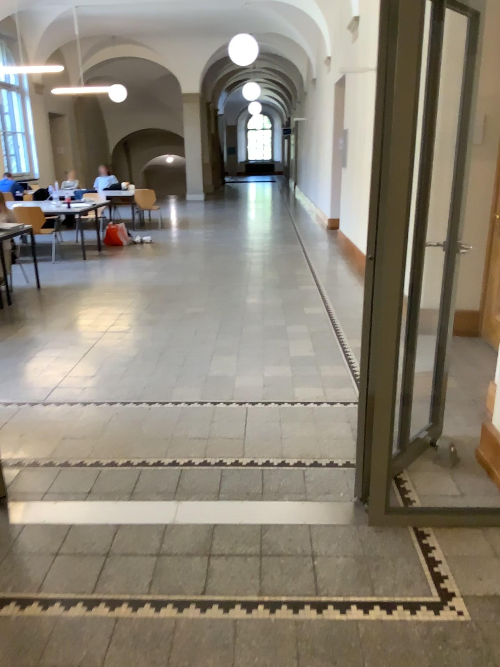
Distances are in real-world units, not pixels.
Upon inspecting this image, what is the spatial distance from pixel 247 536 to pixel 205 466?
570mm

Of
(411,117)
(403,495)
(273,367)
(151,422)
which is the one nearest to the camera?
(411,117)

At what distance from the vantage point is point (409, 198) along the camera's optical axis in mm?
1945

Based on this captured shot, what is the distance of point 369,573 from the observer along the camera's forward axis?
2039 millimetres

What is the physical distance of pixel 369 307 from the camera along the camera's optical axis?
215 centimetres

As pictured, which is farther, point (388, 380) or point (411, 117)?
point (388, 380)

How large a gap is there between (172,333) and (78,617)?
301 cm

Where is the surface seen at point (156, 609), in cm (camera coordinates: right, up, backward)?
(-32, -97, -189)

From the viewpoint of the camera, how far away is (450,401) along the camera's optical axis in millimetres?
2777

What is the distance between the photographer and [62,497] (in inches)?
98.7

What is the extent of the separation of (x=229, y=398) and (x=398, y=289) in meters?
1.71

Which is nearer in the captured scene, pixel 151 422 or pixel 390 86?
pixel 390 86

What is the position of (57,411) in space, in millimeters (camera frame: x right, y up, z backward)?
(-1169, -521, -3361)

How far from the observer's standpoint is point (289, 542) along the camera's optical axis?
2.21 meters

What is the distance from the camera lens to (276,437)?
3.03 m

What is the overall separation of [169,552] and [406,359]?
1211mm

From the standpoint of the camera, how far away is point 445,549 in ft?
7.06

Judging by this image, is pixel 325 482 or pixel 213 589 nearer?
pixel 213 589

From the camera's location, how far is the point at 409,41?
6.24 feet

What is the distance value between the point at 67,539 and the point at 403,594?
4.33ft

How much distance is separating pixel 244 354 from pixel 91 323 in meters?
1.59

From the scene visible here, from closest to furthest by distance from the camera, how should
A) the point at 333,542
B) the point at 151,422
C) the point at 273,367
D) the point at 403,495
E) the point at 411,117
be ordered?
the point at 411,117, the point at 333,542, the point at 403,495, the point at 151,422, the point at 273,367

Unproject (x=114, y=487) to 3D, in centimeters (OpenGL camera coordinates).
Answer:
(-63, -75, -258)
